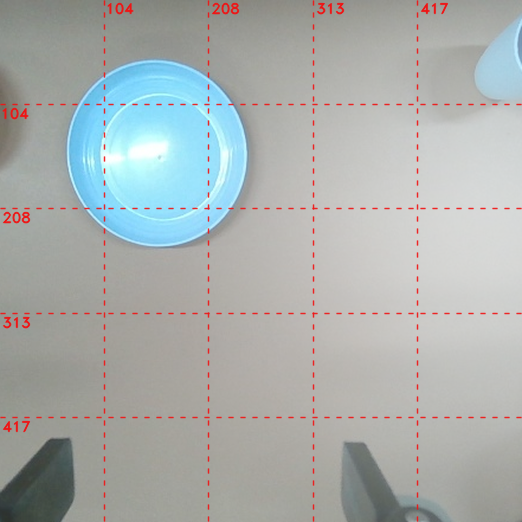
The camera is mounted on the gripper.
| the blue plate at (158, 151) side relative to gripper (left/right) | Left |
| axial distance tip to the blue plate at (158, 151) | 38 centimetres |
